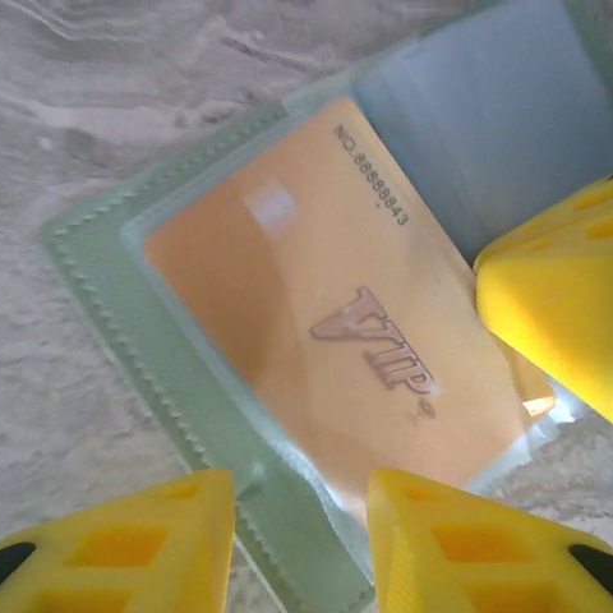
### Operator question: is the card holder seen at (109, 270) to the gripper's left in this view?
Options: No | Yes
Yes

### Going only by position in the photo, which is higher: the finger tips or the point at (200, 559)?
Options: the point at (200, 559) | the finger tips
the finger tips

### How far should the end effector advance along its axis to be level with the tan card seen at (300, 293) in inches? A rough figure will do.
1 inch

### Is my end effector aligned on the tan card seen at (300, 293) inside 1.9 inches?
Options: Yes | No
Yes

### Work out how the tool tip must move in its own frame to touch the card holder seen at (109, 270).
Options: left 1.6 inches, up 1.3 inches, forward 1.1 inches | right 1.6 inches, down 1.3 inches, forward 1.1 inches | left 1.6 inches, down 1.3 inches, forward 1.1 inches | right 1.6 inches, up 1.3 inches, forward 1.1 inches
left 1.6 inches, up 1.3 inches, forward 1.1 inches

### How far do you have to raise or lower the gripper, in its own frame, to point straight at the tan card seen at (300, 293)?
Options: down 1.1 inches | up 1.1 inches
up 1.1 inches

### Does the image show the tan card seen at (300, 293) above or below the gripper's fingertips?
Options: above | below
above

